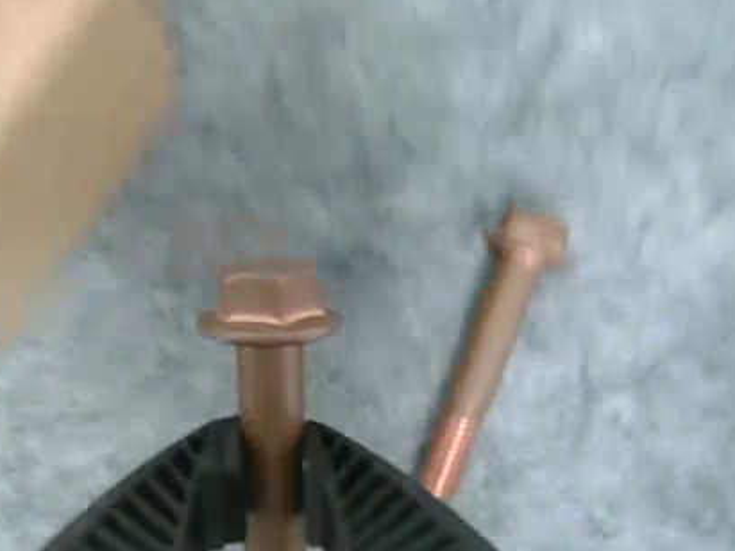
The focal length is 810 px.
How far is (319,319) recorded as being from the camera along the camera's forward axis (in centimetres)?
11.8

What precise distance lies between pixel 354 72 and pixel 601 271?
0.076 m

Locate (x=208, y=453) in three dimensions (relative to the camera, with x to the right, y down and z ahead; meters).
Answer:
(-0.023, 0.026, 0.114)

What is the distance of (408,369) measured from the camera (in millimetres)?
192

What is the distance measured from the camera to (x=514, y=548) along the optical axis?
0.625ft

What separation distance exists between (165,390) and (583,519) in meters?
0.103

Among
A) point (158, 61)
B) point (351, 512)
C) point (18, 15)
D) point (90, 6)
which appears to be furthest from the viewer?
point (18, 15)

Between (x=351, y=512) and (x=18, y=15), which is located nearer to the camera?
(x=351, y=512)

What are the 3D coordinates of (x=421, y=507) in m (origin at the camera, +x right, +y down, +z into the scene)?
(0.007, 0.030, 0.103)

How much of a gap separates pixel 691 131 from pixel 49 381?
16.4 centimetres

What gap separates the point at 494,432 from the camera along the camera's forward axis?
0.631ft

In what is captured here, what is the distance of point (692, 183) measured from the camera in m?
0.200

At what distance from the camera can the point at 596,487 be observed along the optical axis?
193 mm

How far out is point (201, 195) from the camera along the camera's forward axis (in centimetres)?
19.1

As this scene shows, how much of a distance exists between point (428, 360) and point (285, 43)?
8.3 cm

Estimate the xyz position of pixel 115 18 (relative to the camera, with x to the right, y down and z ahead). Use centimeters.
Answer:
(-4.2, -4.3, 13.4)

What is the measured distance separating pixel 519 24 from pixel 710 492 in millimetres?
120

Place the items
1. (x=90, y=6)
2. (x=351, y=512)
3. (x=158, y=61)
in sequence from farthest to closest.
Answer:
(x=158, y=61) > (x=90, y=6) > (x=351, y=512)

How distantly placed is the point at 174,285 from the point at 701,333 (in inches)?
4.96

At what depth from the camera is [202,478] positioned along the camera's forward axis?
109 millimetres

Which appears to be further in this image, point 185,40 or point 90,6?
point 185,40

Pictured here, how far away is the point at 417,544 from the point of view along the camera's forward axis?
9.6 centimetres
